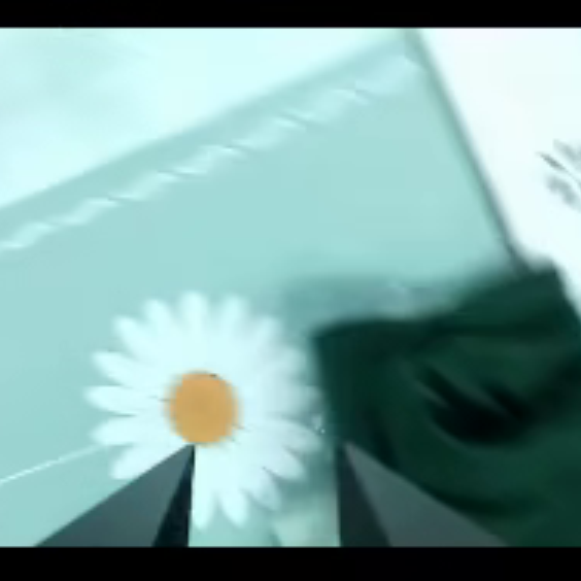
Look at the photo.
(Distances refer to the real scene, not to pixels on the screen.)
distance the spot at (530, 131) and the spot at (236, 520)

262mm

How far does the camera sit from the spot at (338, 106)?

It's 386mm away.

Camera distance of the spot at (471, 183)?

Around 387mm.

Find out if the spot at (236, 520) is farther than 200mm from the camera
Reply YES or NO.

YES

